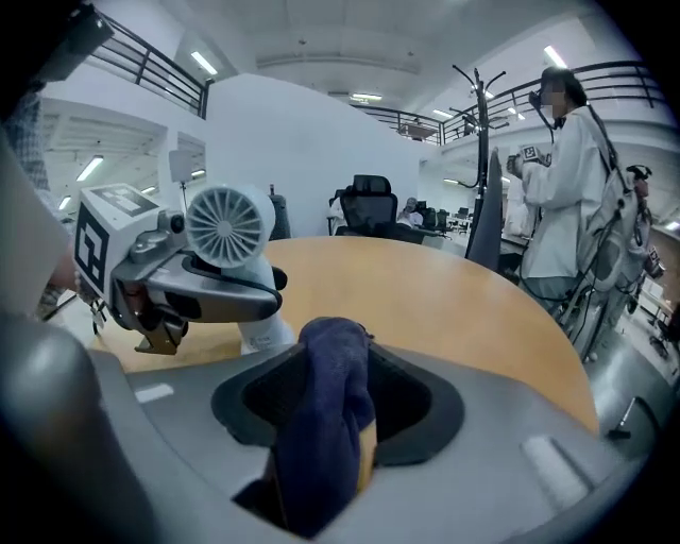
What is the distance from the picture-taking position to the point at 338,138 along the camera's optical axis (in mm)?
1988

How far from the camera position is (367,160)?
2.16 m

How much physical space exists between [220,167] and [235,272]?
116.91 inches

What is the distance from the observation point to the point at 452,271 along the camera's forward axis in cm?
35.6

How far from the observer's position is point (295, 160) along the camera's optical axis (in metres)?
2.02

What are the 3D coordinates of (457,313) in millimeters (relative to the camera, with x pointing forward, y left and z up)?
(213, -184, -72)

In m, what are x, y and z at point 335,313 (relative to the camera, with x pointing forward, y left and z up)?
(0.239, 0.007, -0.070)

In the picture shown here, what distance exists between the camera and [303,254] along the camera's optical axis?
0.51 metres

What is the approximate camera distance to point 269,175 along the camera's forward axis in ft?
6.70

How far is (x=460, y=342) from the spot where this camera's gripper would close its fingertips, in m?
0.17

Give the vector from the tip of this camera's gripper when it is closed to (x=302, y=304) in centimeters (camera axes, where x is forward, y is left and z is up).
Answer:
(15.6, 5.7, -0.8)

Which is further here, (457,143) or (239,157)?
(457,143)

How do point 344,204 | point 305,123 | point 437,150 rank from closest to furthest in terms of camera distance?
point 344,204 < point 305,123 < point 437,150

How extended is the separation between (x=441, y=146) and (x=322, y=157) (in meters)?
3.25

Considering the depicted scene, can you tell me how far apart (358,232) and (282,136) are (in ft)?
6.69

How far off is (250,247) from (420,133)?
505.4cm

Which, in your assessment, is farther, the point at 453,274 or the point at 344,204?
the point at 344,204

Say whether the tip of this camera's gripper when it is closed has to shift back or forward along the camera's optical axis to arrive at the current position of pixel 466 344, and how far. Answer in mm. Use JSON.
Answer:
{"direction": "forward", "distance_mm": 51}

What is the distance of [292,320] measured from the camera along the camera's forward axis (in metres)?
0.23

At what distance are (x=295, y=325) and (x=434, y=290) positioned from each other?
10.16 inches

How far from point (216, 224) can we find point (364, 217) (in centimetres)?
118.9

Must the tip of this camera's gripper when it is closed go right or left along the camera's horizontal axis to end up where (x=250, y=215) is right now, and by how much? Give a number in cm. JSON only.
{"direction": "left", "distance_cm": 5.3}

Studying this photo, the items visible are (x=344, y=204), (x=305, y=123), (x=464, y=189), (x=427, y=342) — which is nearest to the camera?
(x=427, y=342)

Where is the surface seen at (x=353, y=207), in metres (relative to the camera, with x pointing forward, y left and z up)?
(1.143, -0.099, 0.452)

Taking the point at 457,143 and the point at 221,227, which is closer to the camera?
the point at 221,227

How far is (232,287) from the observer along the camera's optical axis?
0.319ft

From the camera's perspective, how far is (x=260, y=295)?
0.10m
